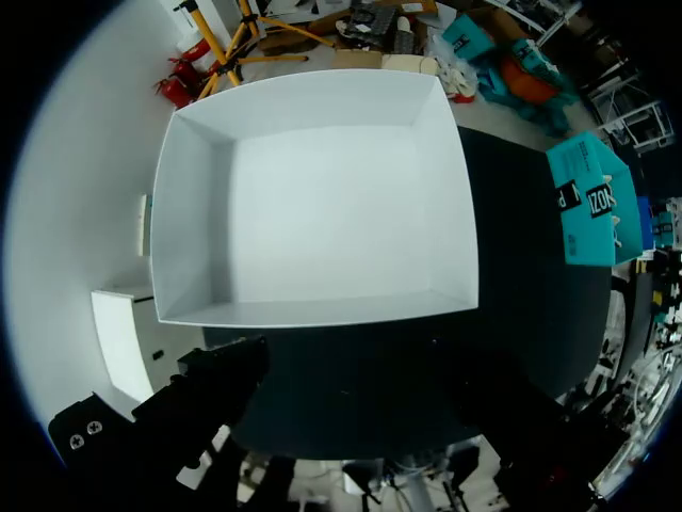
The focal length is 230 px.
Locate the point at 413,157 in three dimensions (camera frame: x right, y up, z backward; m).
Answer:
(0.112, 0.176, -0.340)

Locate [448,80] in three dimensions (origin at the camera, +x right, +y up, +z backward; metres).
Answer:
(0.615, 1.111, -0.939)

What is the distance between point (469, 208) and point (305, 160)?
0.260m

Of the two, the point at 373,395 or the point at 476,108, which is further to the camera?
the point at 476,108

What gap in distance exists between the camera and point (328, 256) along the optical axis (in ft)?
1.119

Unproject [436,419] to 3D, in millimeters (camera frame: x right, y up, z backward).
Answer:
(180, -319, -349)

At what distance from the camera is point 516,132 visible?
1061 millimetres

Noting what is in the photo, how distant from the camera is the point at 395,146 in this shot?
339 mm

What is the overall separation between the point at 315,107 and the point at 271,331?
0.358 meters

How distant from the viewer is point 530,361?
351 mm

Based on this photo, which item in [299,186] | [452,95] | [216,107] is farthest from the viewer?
[452,95]

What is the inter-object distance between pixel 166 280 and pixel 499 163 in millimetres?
602

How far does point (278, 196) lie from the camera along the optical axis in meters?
0.338

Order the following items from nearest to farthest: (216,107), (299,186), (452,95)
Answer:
(216,107) → (299,186) → (452,95)

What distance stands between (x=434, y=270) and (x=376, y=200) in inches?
5.52

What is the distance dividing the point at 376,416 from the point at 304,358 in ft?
0.590

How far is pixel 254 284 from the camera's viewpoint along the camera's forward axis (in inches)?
13.39

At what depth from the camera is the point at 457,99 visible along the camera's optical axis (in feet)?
3.400

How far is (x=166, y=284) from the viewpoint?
0.229m

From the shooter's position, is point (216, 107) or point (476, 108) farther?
point (476, 108)

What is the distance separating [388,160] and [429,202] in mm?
98

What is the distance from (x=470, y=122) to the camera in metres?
1.052
